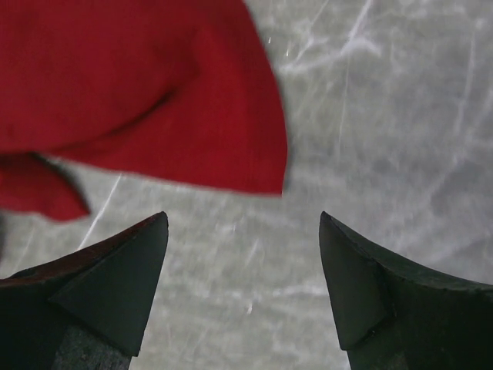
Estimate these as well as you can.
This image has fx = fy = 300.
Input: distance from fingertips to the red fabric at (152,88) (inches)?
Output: 4 inches
